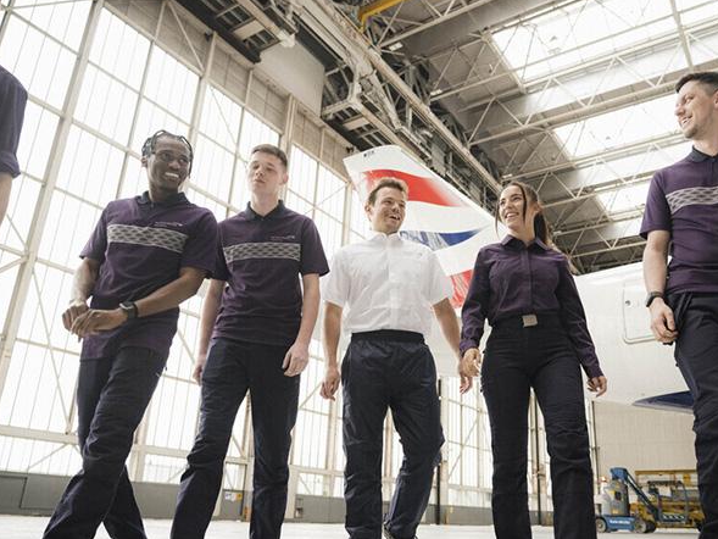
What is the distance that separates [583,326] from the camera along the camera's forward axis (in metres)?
3.08

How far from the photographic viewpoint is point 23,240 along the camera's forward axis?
41.5 ft

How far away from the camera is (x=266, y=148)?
359 centimetres

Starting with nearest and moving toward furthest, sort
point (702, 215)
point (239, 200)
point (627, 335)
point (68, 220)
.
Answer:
point (702, 215) < point (627, 335) < point (68, 220) < point (239, 200)

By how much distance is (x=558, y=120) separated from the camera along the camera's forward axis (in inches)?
746

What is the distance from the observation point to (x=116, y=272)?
2.99 meters

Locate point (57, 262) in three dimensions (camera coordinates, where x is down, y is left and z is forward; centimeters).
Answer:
(-12, 613, 1330)

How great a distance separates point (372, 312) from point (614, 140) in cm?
1899

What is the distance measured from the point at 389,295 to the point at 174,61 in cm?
1437

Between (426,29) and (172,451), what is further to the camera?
(426,29)

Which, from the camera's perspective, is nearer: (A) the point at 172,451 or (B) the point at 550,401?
(B) the point at 550,401

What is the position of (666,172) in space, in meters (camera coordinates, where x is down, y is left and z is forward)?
(-0.47, -1.48, 2.92)

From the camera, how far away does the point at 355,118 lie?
63.5 feet

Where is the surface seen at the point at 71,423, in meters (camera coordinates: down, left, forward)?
(3.12, 5.76, 12.95)

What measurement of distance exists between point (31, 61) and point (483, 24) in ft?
34.7

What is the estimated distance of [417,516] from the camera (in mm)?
3299

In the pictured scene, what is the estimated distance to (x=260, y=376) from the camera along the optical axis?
310 centimetres

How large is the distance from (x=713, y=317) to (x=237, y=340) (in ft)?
7.08

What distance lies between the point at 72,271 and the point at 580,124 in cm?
1524

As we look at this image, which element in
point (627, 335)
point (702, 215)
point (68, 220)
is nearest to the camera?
point (702, 215)

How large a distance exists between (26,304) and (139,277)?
11.2 metres

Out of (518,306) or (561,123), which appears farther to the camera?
(561,123)

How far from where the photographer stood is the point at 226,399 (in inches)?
118
